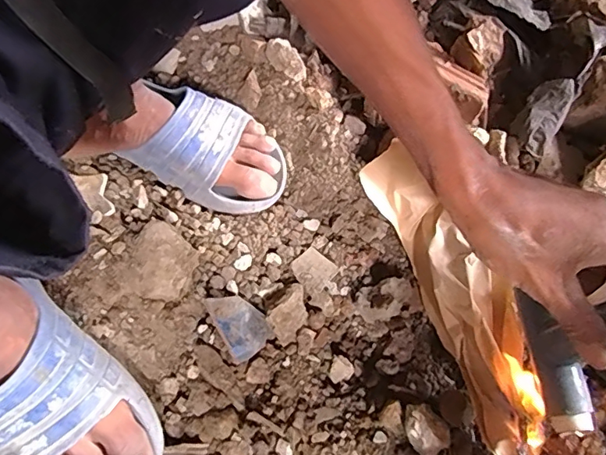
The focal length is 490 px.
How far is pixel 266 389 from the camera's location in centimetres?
44.2

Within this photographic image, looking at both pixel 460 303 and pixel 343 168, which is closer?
pixel 460 303

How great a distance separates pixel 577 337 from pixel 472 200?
11.2 centimetres

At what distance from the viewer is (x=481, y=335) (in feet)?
1.31

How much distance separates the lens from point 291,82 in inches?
21.11

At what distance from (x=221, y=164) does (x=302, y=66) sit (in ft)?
0.48

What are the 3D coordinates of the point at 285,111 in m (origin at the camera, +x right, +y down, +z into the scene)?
(-0.018, -0.127, 0.537)

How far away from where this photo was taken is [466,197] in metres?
0.28

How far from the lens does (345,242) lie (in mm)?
499

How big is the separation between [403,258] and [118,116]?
0.29 m

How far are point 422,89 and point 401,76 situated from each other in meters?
0.01

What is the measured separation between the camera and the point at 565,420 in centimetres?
33.5

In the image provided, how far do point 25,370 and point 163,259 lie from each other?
0.13m

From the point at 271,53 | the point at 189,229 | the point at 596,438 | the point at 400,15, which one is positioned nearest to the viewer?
the point at 400,15

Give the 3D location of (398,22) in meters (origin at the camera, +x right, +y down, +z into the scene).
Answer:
(0.052, -0.111, 0.260)

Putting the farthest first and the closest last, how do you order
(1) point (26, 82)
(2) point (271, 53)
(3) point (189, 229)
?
1. (2) point (271, 53)
2. (3) point (189, 229)
3. (1) point (26, 82)

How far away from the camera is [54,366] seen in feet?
1.16

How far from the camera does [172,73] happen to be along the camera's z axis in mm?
626

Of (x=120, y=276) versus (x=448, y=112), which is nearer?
(x=448, y=112)

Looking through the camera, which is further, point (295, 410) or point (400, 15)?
point (295, 410)

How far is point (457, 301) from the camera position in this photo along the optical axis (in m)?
0.41

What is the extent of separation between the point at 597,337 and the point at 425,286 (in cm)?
18.4

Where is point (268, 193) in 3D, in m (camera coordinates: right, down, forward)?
(-0.035, -0.035, 0.507)
